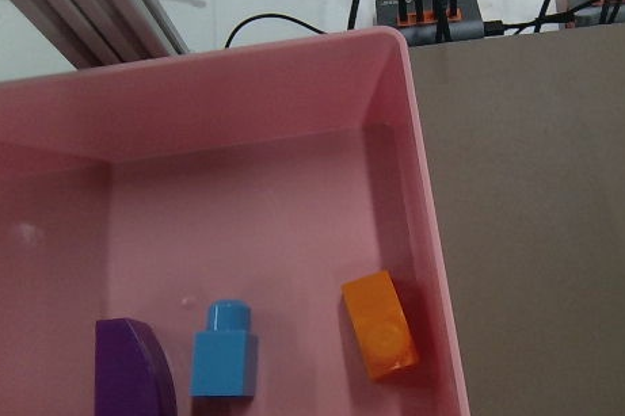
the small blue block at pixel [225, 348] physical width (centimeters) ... 3.7
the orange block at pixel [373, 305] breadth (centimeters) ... 3.0
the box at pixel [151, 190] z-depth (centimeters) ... 43.6
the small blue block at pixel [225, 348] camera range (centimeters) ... 37.2
